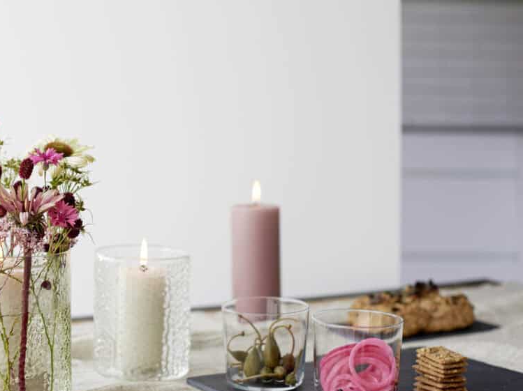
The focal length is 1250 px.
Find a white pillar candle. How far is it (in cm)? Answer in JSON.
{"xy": [140, 316], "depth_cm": 129.1}
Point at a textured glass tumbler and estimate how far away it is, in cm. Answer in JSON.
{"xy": [142, 313], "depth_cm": 129.1}
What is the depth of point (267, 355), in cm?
124.2
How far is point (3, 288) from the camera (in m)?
1.133
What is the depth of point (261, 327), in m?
1.227
